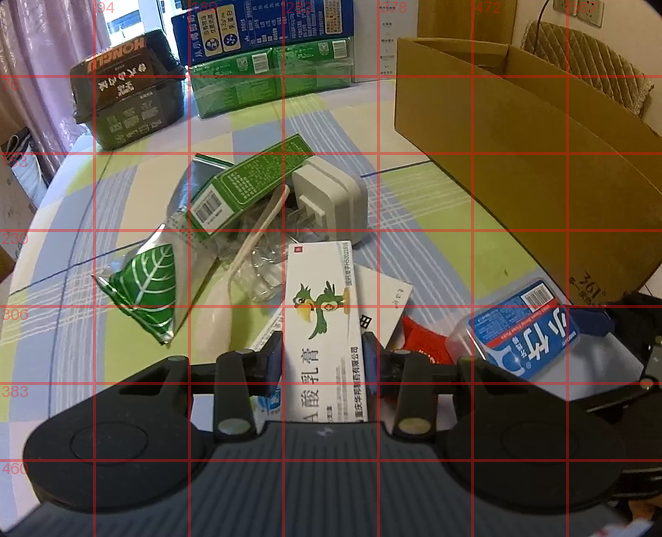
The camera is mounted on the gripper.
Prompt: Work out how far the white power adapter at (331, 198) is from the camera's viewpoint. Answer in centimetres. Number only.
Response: 21.1

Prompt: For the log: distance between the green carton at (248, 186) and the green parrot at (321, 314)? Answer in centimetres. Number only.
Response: 11.2

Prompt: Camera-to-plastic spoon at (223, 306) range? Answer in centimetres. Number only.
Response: 19.0

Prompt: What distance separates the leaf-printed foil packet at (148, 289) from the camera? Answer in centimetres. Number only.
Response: 20.6

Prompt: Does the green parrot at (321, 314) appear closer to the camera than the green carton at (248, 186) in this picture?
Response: Yes

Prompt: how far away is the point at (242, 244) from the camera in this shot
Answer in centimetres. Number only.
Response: 23.8

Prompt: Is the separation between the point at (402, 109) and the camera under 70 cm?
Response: Yes

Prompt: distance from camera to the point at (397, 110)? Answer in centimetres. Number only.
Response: 34.8

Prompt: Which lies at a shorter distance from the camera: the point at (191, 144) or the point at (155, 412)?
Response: point at (155, 412)

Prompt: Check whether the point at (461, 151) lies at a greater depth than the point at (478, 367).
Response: Yes

